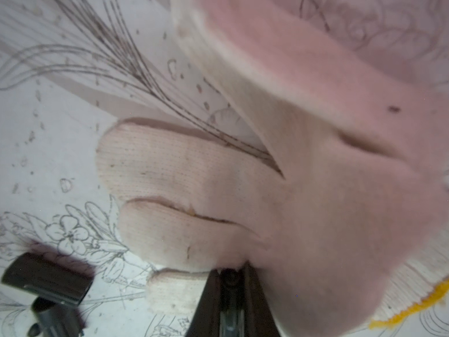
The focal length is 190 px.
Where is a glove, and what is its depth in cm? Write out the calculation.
Location: (223, 204)
Edge pixels: (155, 127), (447, 276)
Span in the image = √((447 − 155)² + (276 − 127)²) = 328 px
Actual span ≈ 15.2 cm
Depth = focal length × actual span ÷ span in the image = 190 × 15.2 ÷ 328 = 8.8 cm
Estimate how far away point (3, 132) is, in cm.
8.0
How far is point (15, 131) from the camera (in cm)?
8.0
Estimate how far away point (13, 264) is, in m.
0.09
